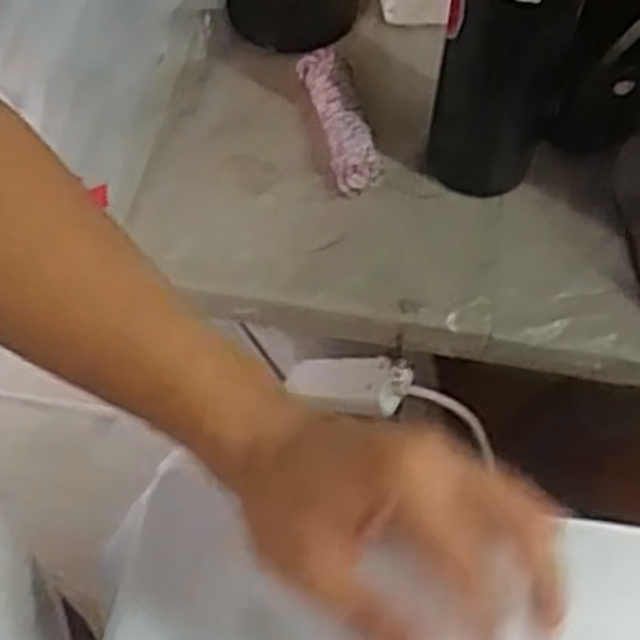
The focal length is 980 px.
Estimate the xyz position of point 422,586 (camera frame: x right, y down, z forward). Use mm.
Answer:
(39, 101, 384)

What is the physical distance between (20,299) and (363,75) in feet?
1.560

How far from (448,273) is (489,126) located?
0.121 meters

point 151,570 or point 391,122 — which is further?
point 391,122

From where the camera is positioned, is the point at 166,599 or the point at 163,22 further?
the point at 163,22

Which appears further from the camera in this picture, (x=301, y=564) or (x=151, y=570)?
(x=151, y=570)

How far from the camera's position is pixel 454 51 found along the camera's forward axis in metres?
0.645

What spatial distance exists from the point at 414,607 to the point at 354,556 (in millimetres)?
30

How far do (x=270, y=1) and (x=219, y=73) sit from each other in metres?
0.081

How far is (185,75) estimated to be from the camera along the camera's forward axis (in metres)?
0.777

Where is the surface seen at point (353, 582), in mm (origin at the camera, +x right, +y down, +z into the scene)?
(13, 101, 386)

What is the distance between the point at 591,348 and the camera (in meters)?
0.672

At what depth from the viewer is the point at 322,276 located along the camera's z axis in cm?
69.0

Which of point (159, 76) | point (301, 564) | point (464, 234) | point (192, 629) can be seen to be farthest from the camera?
point (159, 76)

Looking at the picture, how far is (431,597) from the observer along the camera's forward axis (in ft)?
1.261

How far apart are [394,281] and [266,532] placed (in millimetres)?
314

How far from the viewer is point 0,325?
0.416 meters

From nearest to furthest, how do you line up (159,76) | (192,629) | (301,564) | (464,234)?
1. (301,564)
2. (192,629)
3. (464,234)
4. (159,76)

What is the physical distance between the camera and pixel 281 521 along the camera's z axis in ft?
1.287

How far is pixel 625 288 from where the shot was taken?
27.17 inches

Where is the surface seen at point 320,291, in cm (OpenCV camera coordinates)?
(0.0, -2.0, 68.4)

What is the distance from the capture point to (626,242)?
27.94 inches

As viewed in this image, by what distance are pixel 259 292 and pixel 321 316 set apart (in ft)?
0.153
